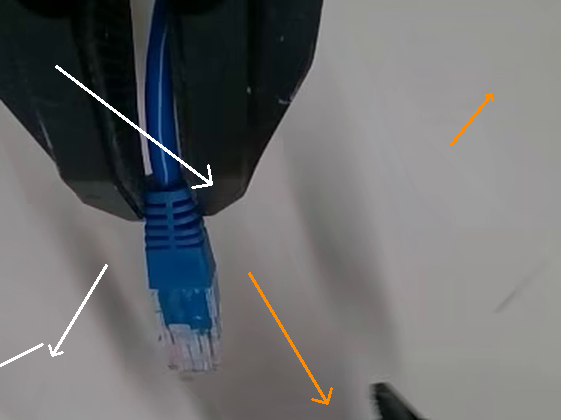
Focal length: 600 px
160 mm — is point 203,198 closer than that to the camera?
Yes

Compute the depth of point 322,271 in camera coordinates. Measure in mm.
Approx. 207 mm

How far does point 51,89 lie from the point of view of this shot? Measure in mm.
Approx. 65 mm

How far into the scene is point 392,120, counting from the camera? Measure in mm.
Approx. 182 mm

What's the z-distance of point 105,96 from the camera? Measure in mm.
Approx. 68 mm

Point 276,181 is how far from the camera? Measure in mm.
Approx. 190 mm

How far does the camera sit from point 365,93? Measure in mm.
Approx. 177 mm

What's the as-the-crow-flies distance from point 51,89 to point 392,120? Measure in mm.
Approx. 131 mm

